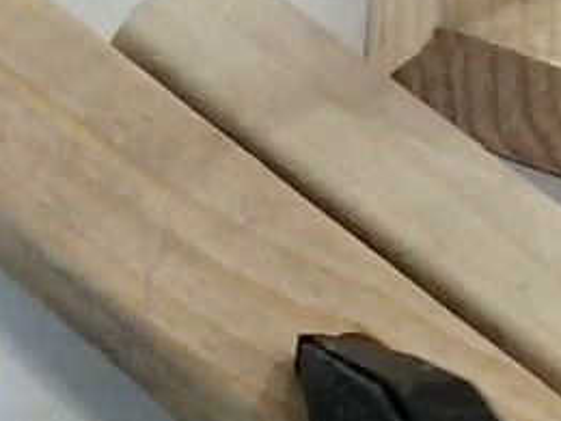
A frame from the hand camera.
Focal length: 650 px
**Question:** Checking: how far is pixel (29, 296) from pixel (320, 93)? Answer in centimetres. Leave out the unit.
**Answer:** 6.5

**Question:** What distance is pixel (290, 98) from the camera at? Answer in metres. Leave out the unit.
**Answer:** 0.126

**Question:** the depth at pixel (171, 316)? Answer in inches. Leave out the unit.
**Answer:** 3.8

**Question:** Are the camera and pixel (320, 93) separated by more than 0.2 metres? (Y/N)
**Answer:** N.

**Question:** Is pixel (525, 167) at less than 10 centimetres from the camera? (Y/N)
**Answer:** N.

